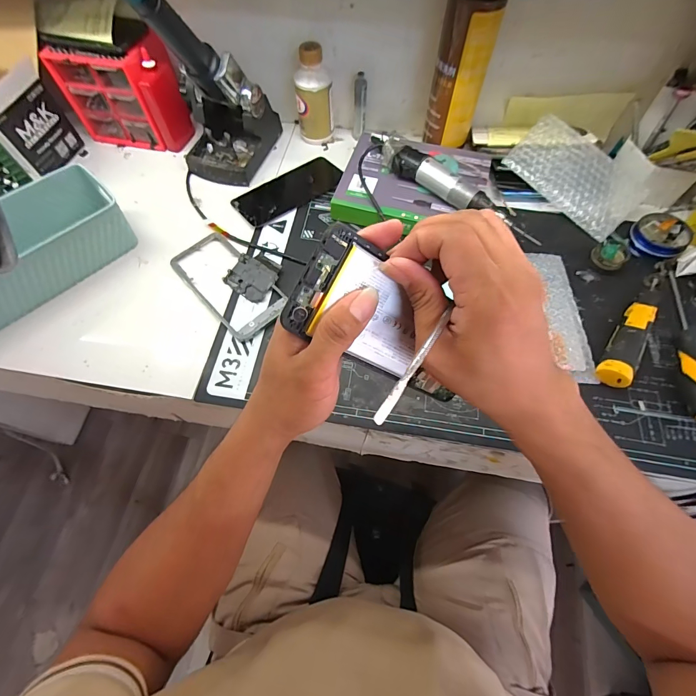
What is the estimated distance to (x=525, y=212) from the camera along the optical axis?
50.4cm

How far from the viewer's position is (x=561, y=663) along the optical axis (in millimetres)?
854

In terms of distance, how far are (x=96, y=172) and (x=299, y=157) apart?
0.31 m

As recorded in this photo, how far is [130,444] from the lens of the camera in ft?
3.79

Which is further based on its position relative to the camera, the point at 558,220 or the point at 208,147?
the point at 208,147

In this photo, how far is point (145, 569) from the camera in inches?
11.24

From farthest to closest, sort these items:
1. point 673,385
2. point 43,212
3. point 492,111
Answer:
point 492,111, point 43,212, point 673,385

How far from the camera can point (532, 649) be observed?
44.5 cm

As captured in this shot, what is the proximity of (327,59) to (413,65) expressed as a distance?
11.8 centimetres

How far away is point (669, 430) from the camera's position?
371 millimetres

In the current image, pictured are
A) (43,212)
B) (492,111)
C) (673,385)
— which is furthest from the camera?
(492,111)

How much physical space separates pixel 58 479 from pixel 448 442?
48.23 inches

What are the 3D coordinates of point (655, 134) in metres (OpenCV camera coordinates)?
(0.392, -0.272, 0.470)

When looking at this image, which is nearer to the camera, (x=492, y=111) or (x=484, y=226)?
(x=484, y=226)

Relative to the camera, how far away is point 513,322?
0.20m

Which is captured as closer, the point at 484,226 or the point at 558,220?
the point at 484,226

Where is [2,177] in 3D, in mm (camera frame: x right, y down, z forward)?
(-421, -208, 449)

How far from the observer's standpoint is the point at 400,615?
0.38 meters

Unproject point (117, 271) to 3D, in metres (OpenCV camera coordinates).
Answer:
(-0.293, -0.097, 0.468)

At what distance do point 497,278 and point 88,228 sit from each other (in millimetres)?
451

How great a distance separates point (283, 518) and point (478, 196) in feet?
1.63

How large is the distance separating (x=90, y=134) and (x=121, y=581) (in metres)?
0.63

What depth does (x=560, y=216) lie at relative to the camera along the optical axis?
1.622 feet
